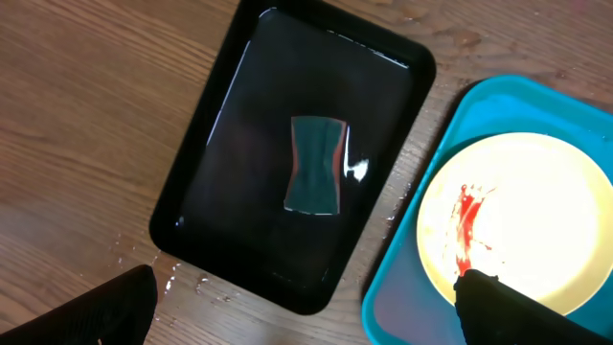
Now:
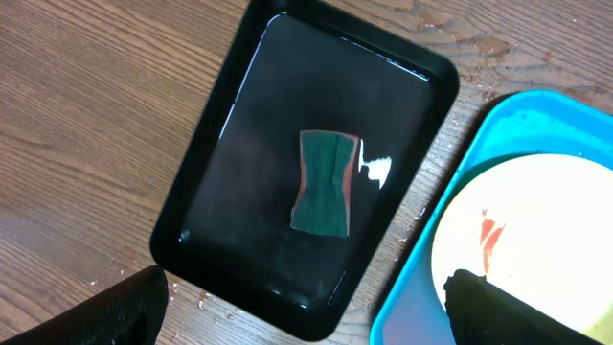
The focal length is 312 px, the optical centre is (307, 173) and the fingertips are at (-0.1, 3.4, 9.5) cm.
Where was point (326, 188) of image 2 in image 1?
[317, 170]
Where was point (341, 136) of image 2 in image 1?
[330, 121]
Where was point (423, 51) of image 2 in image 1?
[404, 40]
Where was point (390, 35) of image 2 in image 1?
[374, 27]
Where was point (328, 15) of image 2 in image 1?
[315, 9]
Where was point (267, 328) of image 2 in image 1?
[264, 308]
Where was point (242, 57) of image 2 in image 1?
[235, 50]
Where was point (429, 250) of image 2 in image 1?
[414, 227]
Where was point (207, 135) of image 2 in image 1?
[202, 124]
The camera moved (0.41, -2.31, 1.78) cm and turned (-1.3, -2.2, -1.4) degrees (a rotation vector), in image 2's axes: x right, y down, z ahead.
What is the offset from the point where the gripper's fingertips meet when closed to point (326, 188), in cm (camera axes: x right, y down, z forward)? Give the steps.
In image 1: (317, 170)
Lens distortion: small
Corrected for the turn = (317, 170) rotated by (1.3, 2.2, 1.4) degrees = (329, 163)
Shift in y = 163 − 188 = -25 px
Pixels from centre = 163 − 173 = -10 px
Depth = (focal length × move down − pixels from centre × move ahead) / shift = (312 × (-2.31) − (-10) × 1.78) / (-25) = (-720.72 − (-17.8)) / (-25) = -702.92 / (-25) = 28.1 cm
Right of the camera = (x − centre x) × depth / focal length = (326 − 307) × 28.1 / 312 = 1.7 cm
Down from the camera = (y − centre y) × depth / focal length = (188 − 173) × 28.1 / 312 = 1.4 cm
From the fingertips = (right, down, depth) − fingertips = (1.7, 1.4, 28.1) − (-0.1, 3.4, 9.5) = (1.8, -2.0, 18.6) cm
Between the fingers? no
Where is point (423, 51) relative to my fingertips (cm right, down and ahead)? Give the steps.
In image 1: (404, 40)
Lens distortion: small
Corrected for the turn = (404, 40) rotated by (1.3, 2.2, 1.4) degrees = (422, 32)
Shift in y = 32 − 51 = -19 px
Pixels from centre = 32 − 173 = -141 px
Depth = (focal length × move down − pixels from centre × move ahead) / shift = (312 × (-2.31) − (-141) × 1.78) / (-19) = (-720.72 − (-250.98)) / (-19) = -469.74 / (-19) = 24.7 cm
Right of the camera ≈ 9.3 cm
Down from the camera ≈ -9.8 cm
From the fingertips = (right, down, depth) − fingertips = (9.3, -9.8, 24.7) − (-0.1, 3.4, 9.5) = (9.4, -13.2, 15.2) cm
Between the fingers? no
